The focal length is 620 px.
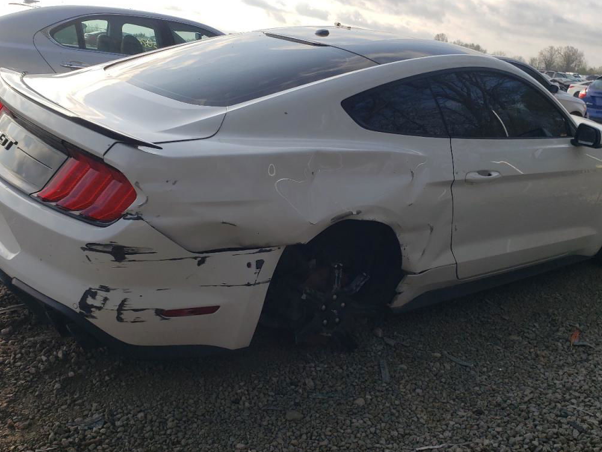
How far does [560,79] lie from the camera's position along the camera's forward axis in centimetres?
3750

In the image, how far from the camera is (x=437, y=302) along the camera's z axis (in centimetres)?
333

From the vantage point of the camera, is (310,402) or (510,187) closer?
(310,402)

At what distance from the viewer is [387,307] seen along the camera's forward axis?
319 cm

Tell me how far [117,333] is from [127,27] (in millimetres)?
4952

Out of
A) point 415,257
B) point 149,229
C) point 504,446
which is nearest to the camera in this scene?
point 149,229

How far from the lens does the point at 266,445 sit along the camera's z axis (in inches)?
97.5

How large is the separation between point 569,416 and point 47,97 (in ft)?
8.97

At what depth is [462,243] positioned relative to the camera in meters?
3.27

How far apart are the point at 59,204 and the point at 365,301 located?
1.56 m

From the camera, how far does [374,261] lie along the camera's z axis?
10.2 ft

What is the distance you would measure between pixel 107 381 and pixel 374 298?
4.35 ft

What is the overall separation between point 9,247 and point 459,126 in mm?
2216

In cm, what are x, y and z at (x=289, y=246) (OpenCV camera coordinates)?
(-5, 9, 260)

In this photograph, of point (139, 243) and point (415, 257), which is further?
point (415, 257)

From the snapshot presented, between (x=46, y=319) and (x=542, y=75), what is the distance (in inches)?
388

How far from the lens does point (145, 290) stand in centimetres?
231

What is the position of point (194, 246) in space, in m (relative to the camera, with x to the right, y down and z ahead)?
(-0.39, 0.07, 2.29)

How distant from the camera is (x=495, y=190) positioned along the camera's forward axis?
332 centimetres

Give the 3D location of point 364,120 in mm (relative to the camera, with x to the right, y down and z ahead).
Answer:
(294, -486, 2853)

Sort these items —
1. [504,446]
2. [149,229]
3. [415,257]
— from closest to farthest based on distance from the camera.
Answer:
[149,229] < [504,446] < [415,257]

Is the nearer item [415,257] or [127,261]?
[127,261]

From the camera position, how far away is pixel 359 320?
3.53 m
